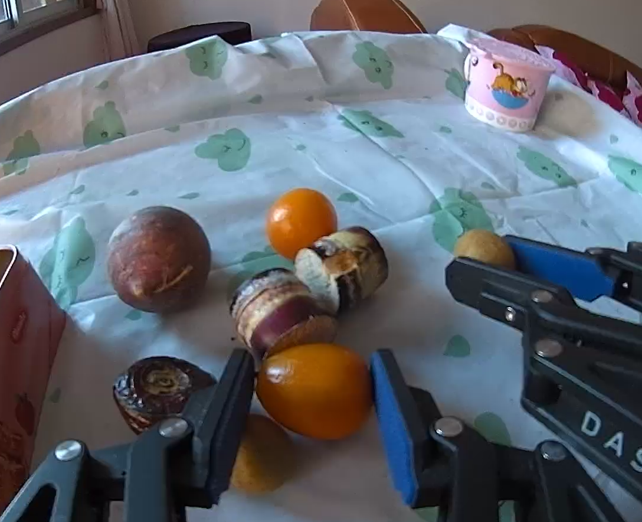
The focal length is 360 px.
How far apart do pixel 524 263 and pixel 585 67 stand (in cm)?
285.2

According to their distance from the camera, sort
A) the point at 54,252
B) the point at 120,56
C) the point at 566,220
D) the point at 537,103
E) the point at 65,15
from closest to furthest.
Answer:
the point at 54,252 → the point at 566,220 → the point at 537,103 → the point at 65,15 → the point at 120,56

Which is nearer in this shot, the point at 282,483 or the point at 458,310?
the point at 282,483

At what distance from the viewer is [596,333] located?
72mm

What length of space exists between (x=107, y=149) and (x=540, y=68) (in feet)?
1.36

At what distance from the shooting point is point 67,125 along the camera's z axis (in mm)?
266

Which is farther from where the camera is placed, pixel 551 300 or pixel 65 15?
pixel 65 15

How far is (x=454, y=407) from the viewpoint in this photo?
129 mm

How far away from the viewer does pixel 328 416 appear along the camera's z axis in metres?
0.10

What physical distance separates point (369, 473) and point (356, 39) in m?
0.41

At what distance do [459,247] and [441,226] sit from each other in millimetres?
62

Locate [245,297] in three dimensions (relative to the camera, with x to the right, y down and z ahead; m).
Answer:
(-0.027, 0.013, 0.129)

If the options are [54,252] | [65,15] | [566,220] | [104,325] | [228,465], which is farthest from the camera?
[65,15]

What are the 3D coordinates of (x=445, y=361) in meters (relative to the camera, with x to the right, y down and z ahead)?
(0.053, 0.043, 0.144)

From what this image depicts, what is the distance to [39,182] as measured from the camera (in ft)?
0.76

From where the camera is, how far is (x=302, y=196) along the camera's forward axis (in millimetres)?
173

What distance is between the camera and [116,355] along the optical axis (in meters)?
0.14

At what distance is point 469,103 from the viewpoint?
349mm

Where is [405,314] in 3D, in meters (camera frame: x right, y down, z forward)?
(0.039, 0.024, 0.161)

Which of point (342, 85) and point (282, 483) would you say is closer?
point (282, 483)

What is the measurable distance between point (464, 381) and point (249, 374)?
0.09 m

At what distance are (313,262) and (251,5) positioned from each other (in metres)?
2.40

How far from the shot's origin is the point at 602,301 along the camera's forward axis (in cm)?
16.8
